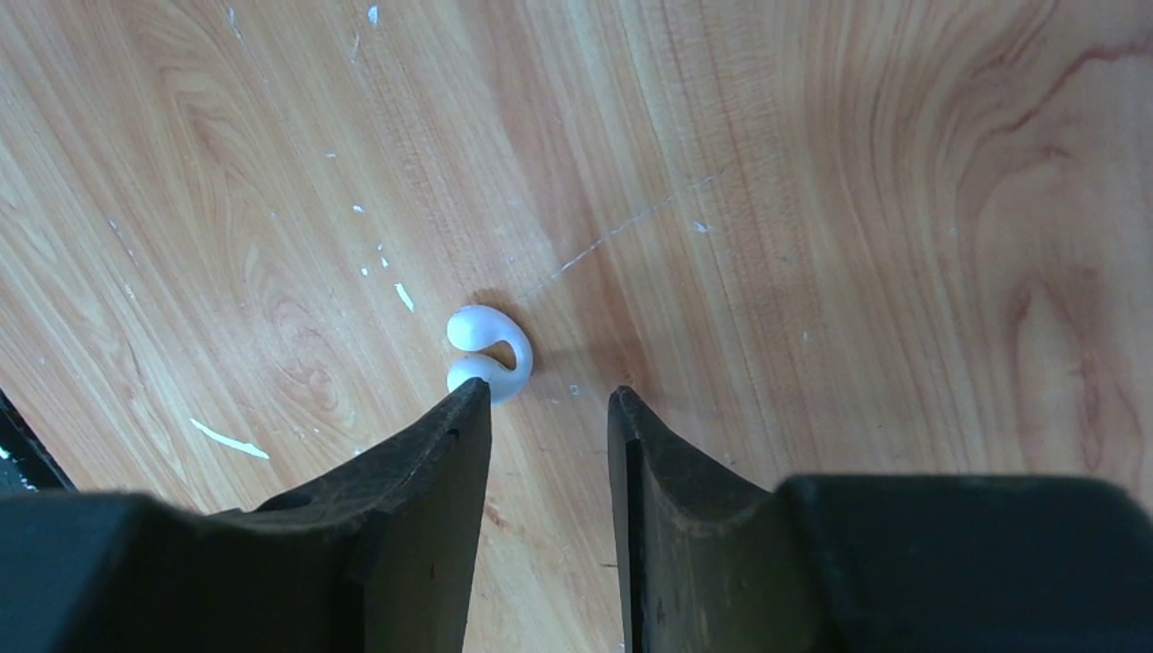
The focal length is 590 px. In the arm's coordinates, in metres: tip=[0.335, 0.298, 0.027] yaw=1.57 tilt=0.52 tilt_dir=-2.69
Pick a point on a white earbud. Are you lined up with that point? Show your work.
White earbud: pixel (482, 325)
Going straight down, the gripper lands at: (559, 371)
Error right in the picture ≈ -0.020 m
Error up in the picture ≈ 0.013 m
Picture right, in the arm's axes = (cos(yaw), sin(yaw)) = (cos(1.57), sin(1.57)) = (0.001, 1.000)
Picture up, in the arm's axes = (-sin(yaw), cos(yaw)) = (-1.000, 0.001)
Move = error right × picture right + error up × picture up = -0.020 × (0.001, 1.000) + 0.013 × (-1.000, 0.001) = (-0.013, -0.020) m
Target = tip + move = (0.335, 0.298) + (-0.013, -0.020) = (0.322, 0.278) m
Distance to move = √((-0.013)² + (-0.020)²) = 0.024 m
Lined up (within 0.02 m)? 0.024 ≥ 0.02, so no
